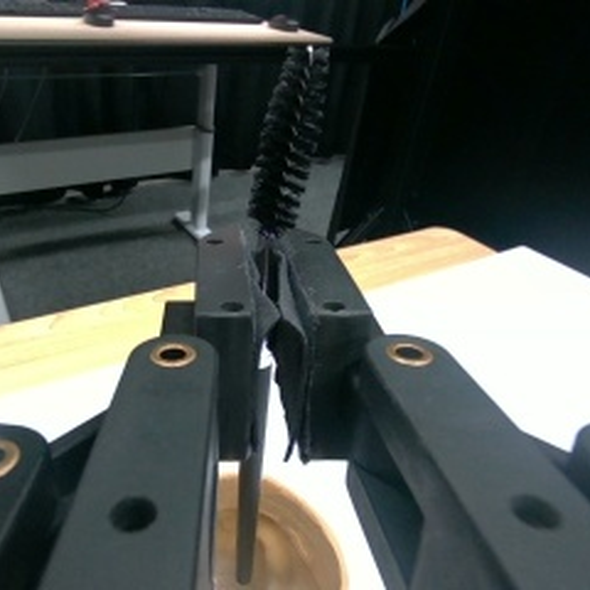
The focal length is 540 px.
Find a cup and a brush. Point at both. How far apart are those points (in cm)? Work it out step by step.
Cup: pixel (291, 554), depth ≈ 18.8 cm
Brush: pixel (286, 126), depth ≈ 10.9 cm
Gap across the image ≈ 12.7 cm
Depth gap = 18.8 - 10.9 = 7.9 cm
Distance = √(gap across the image² + depth gap²) = √(12.7² + 7.9²) = 15.0 cm
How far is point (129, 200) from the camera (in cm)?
221.8
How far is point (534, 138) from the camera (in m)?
1.078
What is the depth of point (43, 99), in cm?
175.0
